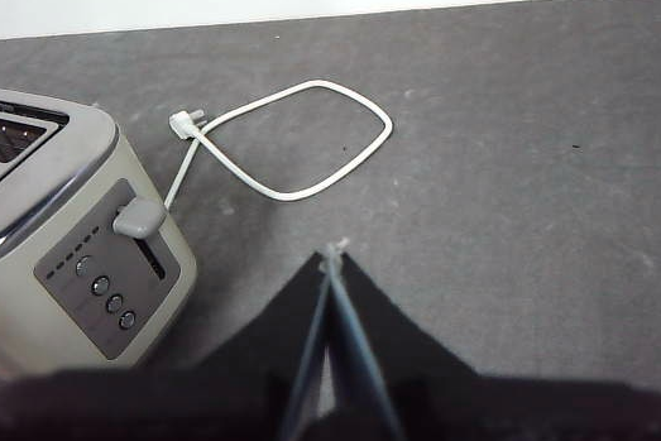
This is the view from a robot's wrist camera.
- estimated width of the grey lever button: 3 cm.
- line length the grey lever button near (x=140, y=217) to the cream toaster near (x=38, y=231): 6 cm.
